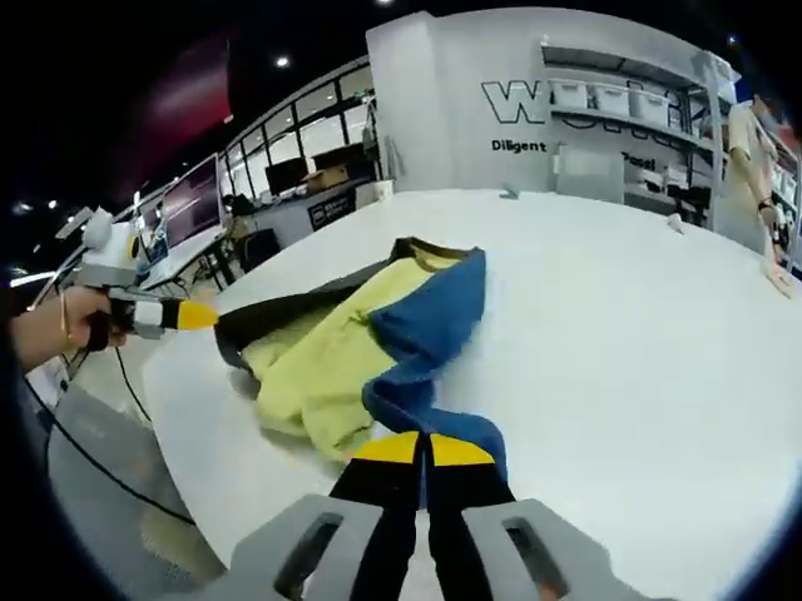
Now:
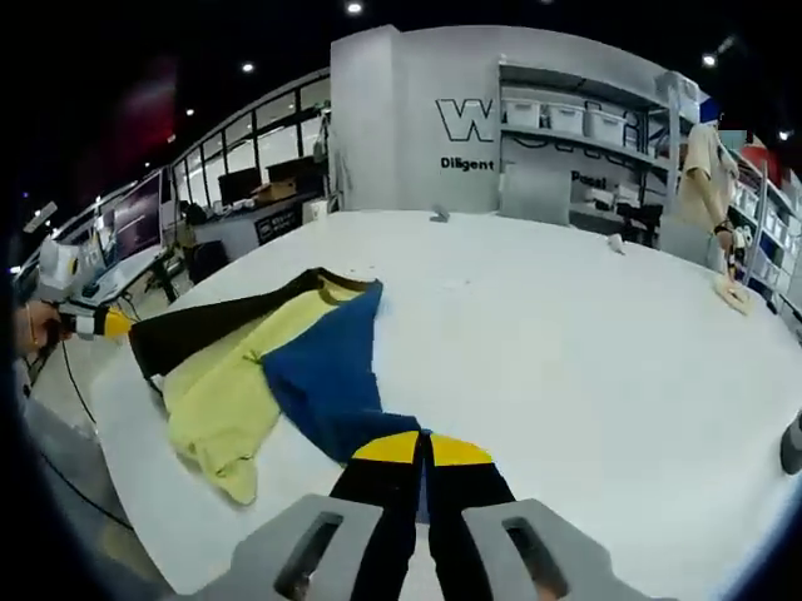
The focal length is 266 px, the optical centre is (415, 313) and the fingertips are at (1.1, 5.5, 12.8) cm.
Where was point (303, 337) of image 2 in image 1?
[410, 298]
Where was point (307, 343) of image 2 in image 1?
[414, 304]
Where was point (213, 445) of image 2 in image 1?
[324, 415]
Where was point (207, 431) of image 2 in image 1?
[311, 402]
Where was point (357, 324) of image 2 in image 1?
[465, 285]
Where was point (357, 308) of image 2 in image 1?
[462, 272]
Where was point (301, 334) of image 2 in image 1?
[408, 295]
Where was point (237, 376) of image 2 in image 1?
[342, 338]
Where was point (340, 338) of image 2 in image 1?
[447, 299]
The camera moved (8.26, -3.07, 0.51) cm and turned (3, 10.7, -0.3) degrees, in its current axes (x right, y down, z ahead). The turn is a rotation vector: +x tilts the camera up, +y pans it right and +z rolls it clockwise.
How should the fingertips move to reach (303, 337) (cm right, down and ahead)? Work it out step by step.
In image 1: (410, 298)
Lens distortion: too large to triangulate
Depth by eye ≈ 32.0 cm
Right of the camera ≈ -14.4 cm
Down from the camera ≈ 3.1 cm
From the fingertips = (right, down, depth) − fingertips = (-14.4, 3.1, 32.0) − (1.1, 5.5, 12.8) = (-15.5, -2.4, 19.2) cm
Between the fingers? no
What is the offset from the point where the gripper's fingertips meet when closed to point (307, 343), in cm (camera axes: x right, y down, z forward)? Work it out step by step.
In image 1: (414, 304)
Lens distortion: too large to triangulate
Depth by eye ≈ 31.0 cm
Right of the camera ≈ -13.5 cm
Down from the camera ≈ 3.8 cm
From the fingertips = (right, down, depth) − fingertips = (-13.5, 3.8, 31.0) − (1.1, 5.5, 12.8) = (-14.6, -1.7, 18.2) cm
Between the fingers? no
